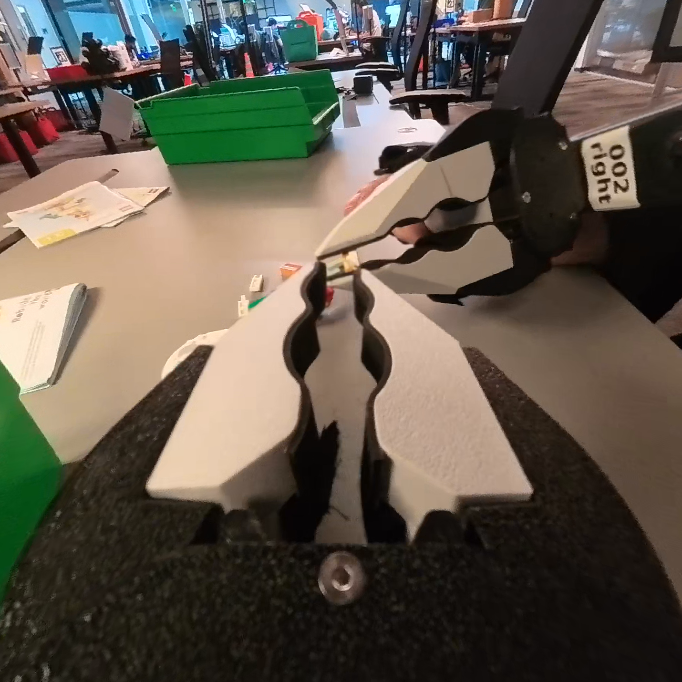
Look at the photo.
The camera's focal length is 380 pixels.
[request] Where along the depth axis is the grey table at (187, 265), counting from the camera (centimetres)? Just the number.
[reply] 36.1
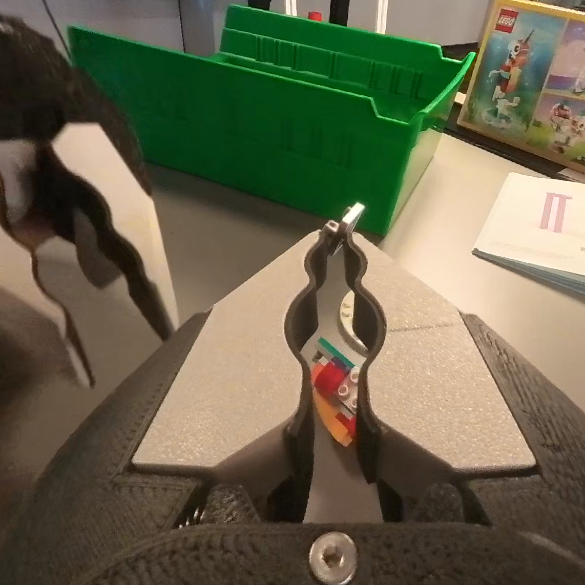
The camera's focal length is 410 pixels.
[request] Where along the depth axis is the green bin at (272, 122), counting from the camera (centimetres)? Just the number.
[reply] 29.0
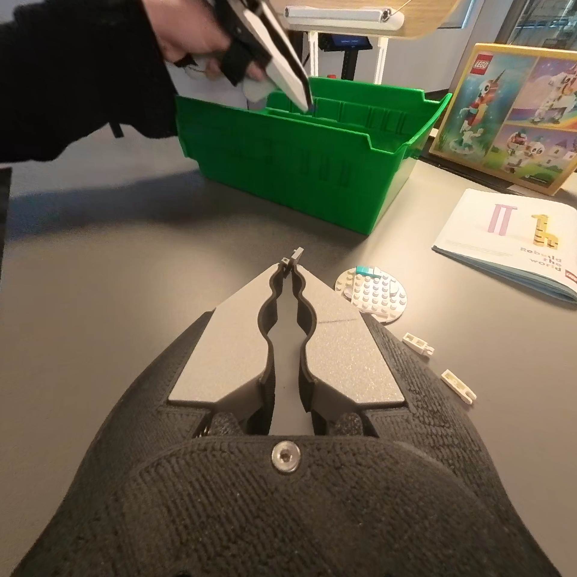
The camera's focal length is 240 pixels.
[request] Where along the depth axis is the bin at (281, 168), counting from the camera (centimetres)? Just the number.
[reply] 27.5
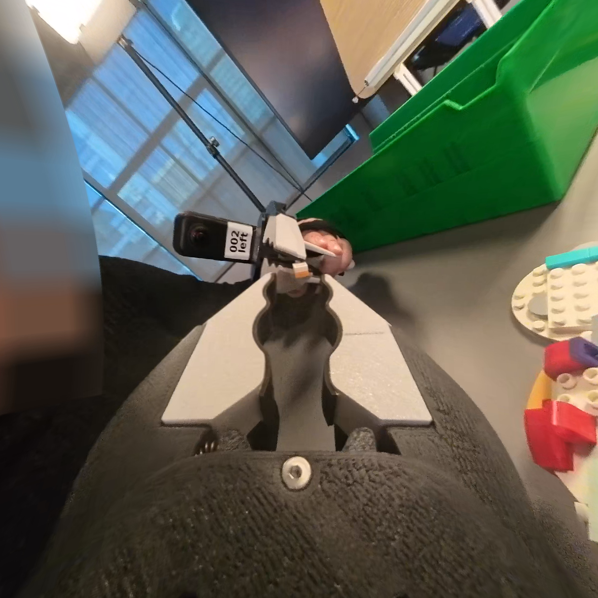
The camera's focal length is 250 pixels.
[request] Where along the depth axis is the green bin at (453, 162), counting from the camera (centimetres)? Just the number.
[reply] 18.6
